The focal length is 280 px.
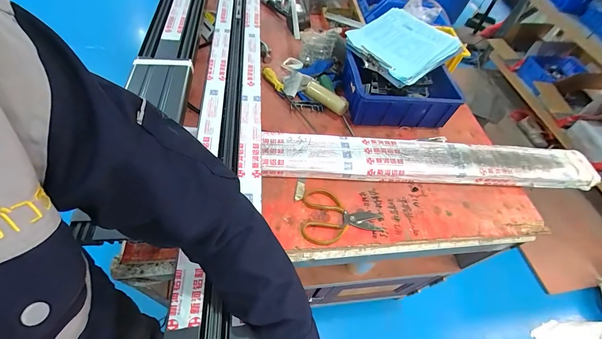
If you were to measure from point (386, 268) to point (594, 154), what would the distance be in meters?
1.643

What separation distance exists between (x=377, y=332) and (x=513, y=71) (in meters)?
1.964

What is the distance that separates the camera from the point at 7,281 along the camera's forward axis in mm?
166

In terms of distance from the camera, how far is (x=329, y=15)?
1.003 metres

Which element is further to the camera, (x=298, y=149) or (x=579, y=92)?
(x=579, y=92)

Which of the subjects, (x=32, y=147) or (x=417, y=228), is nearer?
(x=32, y=147)

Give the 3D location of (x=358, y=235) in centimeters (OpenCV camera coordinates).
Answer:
(12.0, 13.7, 57.0)

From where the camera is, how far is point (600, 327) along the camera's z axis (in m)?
1.197

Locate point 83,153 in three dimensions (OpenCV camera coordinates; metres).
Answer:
(-0.150, -0.011, 0.190)

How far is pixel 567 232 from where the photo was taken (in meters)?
1.475

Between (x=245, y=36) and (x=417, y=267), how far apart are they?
0.849 m

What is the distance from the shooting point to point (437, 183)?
26.40 inches

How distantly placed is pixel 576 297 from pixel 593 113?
3.262ft

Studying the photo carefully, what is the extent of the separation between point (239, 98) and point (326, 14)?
58.3 cm

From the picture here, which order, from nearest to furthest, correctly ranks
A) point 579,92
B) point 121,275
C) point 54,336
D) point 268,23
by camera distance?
point 54,336 < point 121,275 < point 268,23 < point 579,92

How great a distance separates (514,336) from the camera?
118.1cm

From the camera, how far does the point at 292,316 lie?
0.346 m

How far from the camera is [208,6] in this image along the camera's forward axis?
97.4 centimetres

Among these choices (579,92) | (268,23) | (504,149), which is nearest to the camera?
(504,149)

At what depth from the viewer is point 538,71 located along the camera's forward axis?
1895 millimetres

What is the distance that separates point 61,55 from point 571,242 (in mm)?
2064

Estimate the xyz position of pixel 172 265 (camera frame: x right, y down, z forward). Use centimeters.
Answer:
(-23.8, 17.8, 51.1)

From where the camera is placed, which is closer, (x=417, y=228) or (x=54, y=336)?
(x=54, y=336)
